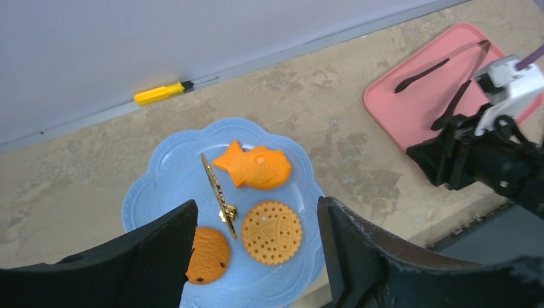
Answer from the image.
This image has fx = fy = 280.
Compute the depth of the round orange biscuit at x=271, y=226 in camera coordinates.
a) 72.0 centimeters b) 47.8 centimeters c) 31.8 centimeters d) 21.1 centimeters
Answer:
d
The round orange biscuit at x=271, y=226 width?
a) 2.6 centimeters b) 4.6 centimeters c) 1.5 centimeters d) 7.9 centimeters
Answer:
b
